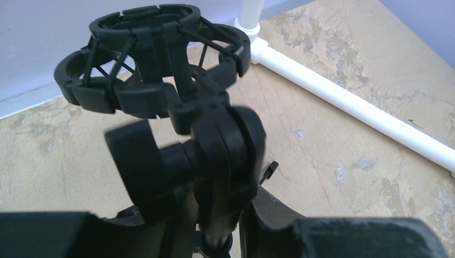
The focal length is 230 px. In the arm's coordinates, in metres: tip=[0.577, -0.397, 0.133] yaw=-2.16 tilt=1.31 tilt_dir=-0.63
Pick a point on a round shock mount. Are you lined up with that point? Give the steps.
Round shock mount: at (128, 40)
Where the gripper would land if it went straight down: (207, 199)
Offset right in the picture ≈ -0.051 m
Offset up in the picture ≈ 0.044 m
Picture right, in the arm's axes = (cos(yaw), sin(yaw)) = (cos(-2.16), sin(-2.16)) = (-0.556, -0.831)
Picture up, in the arm's axes = (-sin(yaw), cos(yaw)) = (0.831, -0.556)
Move = offset right × picture right + offset up × picture up = -0.051 × (-0.556, -0.831) + 0.044 × (0.831, -0.556) = (0.065, 0.018) m
Goal = tip + move = (0.577, -0.397) + (0.065, 0.018) = (0.642, -0.379) m
Length of the move = √(0.065² + 0.018²) = 0.067 m
Lined up (within 0.02 m)? 0.067 ≥ 0.02, so no
